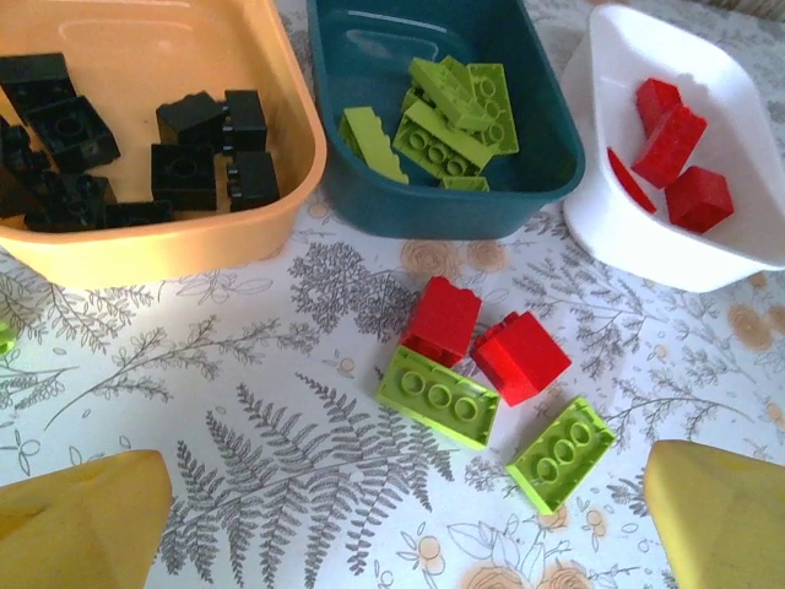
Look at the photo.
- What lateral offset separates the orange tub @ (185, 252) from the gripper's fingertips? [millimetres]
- left: 99mm
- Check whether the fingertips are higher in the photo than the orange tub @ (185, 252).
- no
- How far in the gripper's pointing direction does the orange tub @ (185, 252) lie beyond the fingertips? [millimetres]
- approximately 136mm
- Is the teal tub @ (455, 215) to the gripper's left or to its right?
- right
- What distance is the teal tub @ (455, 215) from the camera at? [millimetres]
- approximately 276mm
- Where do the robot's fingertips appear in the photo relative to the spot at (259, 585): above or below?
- above
